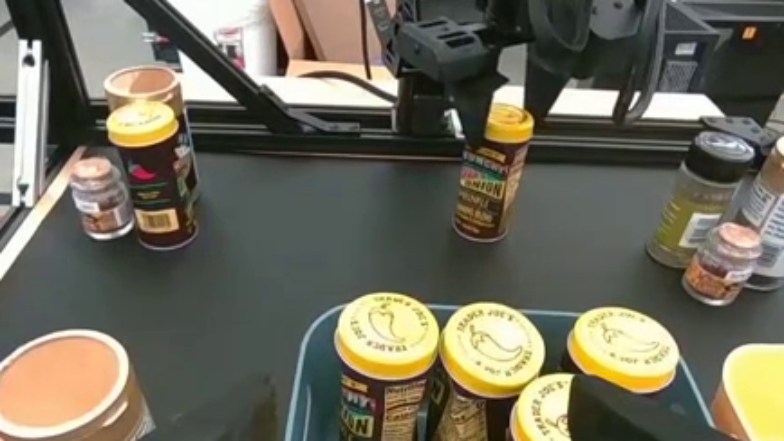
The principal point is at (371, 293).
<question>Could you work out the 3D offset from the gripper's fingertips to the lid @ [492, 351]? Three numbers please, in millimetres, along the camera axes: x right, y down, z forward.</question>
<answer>(45, 9, 169)</answer>
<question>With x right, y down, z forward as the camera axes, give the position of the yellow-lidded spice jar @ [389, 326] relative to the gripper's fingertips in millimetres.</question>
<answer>(-3, -3, 173)</answer>
